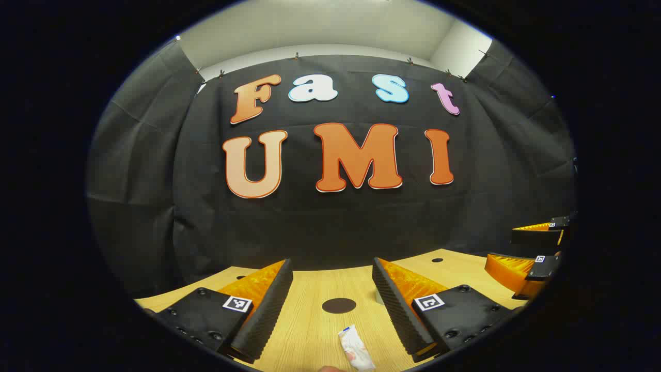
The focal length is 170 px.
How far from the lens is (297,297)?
37.5cm

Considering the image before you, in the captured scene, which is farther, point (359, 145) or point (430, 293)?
point (359, 145)

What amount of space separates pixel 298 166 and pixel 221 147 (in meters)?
0.427

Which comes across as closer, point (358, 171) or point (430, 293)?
point (430, 293)

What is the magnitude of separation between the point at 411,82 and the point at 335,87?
18.29 inches

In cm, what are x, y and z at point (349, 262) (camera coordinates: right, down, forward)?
(9.5, 38.3, 69.7)

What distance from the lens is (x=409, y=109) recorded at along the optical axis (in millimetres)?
683

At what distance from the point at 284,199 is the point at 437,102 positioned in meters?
1.034

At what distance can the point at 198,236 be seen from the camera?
0.647 m

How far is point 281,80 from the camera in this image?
0.671 meters

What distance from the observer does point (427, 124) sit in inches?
26.97

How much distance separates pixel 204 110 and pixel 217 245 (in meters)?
0.865

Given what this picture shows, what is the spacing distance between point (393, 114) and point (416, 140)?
18.0 cm

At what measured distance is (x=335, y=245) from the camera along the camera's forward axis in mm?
698

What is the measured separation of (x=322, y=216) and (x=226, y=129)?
681 millimetres

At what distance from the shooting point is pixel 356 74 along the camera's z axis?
2.217ft

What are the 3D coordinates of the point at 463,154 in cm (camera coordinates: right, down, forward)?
(76.5, -22.9, 69.4)

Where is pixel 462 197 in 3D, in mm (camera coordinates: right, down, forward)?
(733, 44, 695)

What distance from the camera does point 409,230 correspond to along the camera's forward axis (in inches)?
27.65

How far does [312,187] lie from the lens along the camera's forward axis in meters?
0.687
